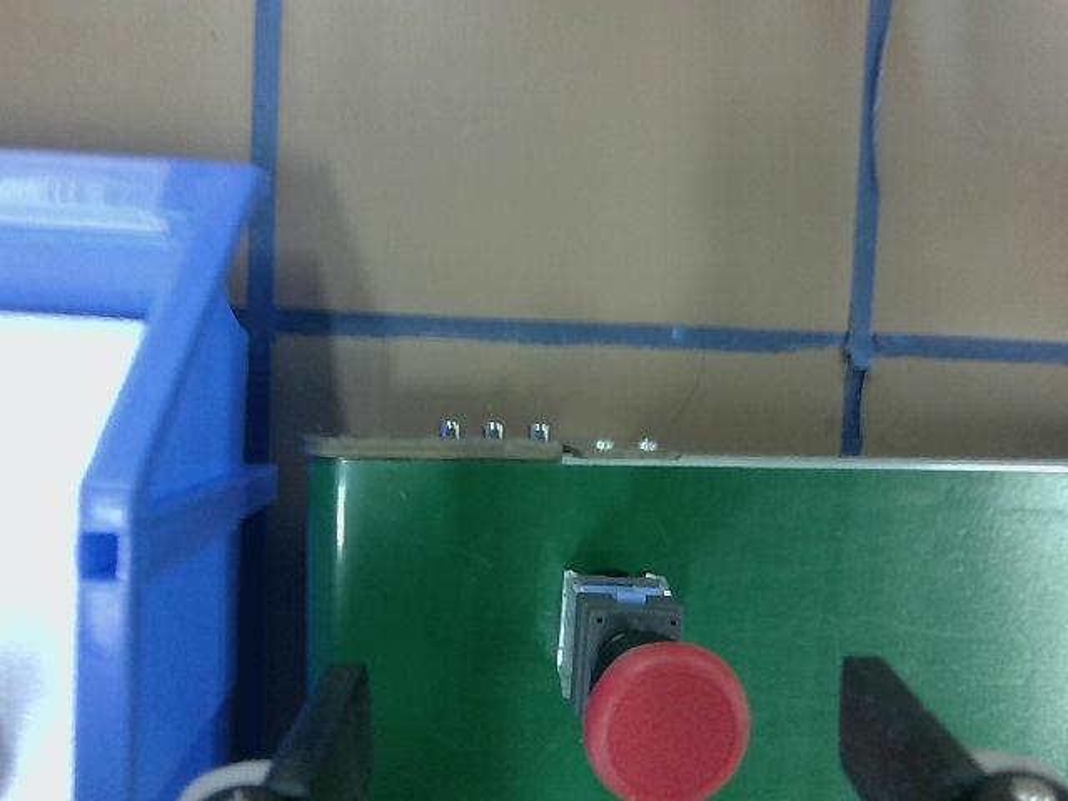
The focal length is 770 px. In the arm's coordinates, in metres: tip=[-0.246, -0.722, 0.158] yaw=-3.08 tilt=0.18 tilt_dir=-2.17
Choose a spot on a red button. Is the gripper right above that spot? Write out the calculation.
Red button: pixel (664, 733)
Going straight down, the gripper lands at: (551, 595)
Error right in the image ≈ 0.020 m
Error up in the image ≈ -0.021 m
Image right, in the arm's axes = (cos(yaw), sin(yaw)) = (cos(-3.08), sin(-3.08)) = (-0.998, -0.062)
Image up, in the arm's axes = (-sin(yaw), cos(yaw)) = (0.062, -0.998)
Move = error right · image right + error up · image up = 0.020 · (-0.998, -0.062) + (-0.021) · (0.062, -0.998) = (-0.021, 0.020) m
Target = tip + move = (-0.246, -0.722) + (-0.021, 0.020) = (-0.267, -0.702) m
Distance to move = √((-0.021)² + 0.020²) = 0.029 m
Lined up (within 0.02 m)? 0.029 ≥ 0.02, so no
